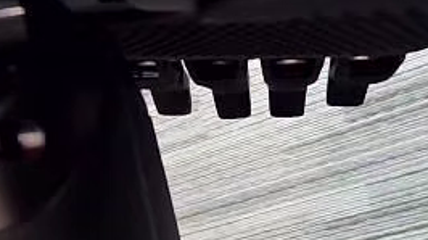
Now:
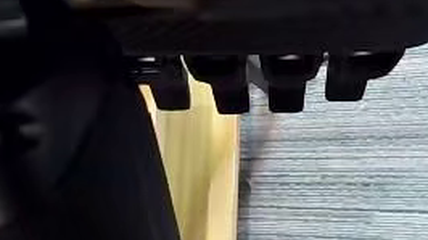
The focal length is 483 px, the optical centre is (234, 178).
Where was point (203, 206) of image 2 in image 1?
out of view
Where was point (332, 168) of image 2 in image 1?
out of view
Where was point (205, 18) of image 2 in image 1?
on the gripper
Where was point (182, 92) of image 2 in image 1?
on the gripper
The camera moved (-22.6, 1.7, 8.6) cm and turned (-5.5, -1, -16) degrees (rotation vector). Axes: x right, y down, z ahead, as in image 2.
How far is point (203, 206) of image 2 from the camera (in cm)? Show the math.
Match in image 1: out of view, so can't triangulate
Depth by eye ≈ 50.6 cm
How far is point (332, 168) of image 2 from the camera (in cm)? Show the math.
Match in image 1: out of view, so can't triangulate
Depth by eye ≈ 57.2 cm
